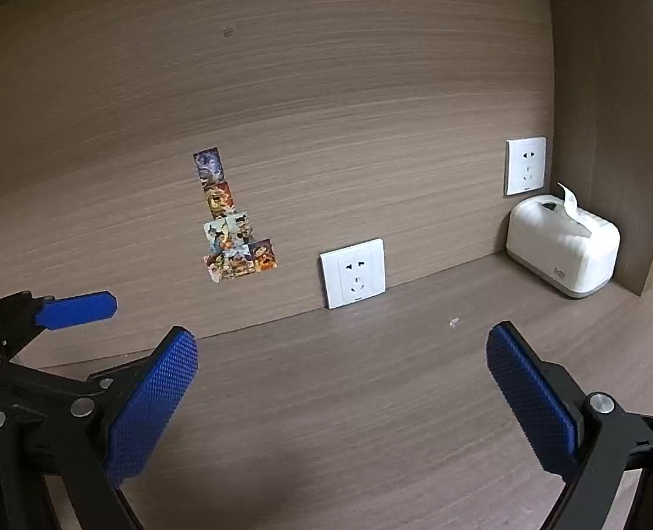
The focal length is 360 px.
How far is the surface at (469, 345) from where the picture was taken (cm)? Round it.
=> 39 centimetres.
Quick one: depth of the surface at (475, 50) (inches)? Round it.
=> 15 inches.
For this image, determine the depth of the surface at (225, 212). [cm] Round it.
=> 40 centimetres.
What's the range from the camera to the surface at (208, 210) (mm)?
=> 396 millimetres.
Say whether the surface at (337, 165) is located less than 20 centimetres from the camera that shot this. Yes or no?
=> No.
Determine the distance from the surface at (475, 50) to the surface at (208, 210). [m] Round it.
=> 0.39 metres.
